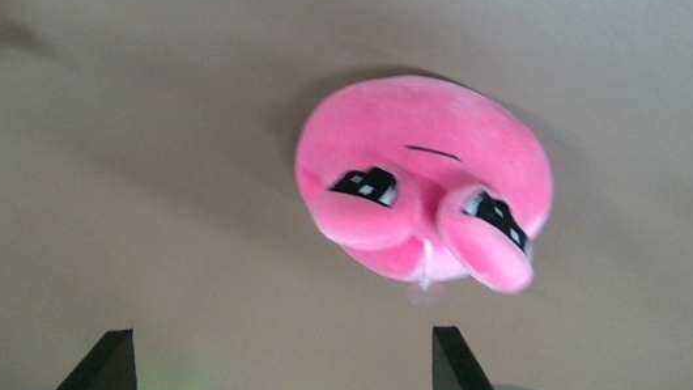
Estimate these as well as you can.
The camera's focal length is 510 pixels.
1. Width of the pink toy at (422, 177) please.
190 millimetres
